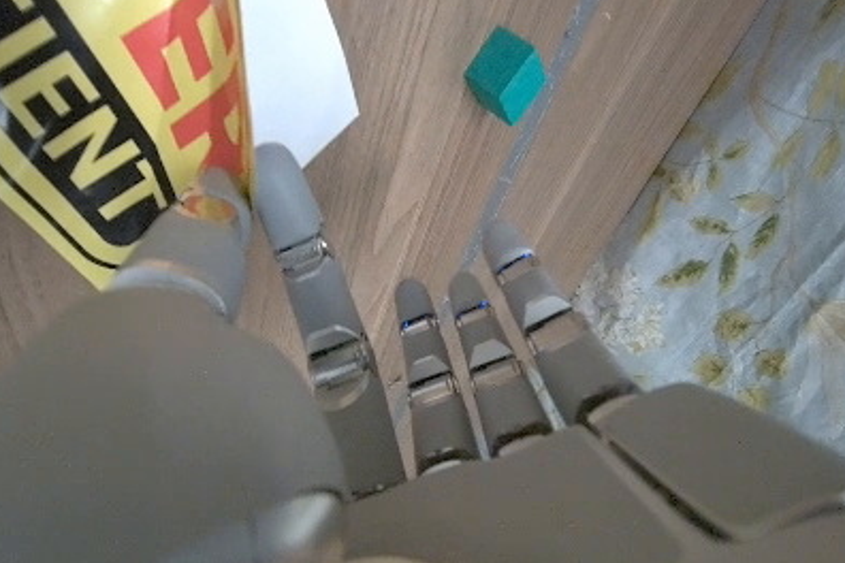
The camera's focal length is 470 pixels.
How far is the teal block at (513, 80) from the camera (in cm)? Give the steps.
True size ≈ 3.4 cm
Opposite edges: (478, 54), (536, 97)
Size in pixels = √((536 - 478)² + (97 - 54)²) = 72 px
Distance from the camera = focal length × true size / size in pixels = 470 × 3.4 / 72 = 22.2 cm
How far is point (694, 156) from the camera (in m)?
0.442
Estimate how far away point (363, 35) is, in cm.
19.1
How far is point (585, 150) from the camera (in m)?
0.366
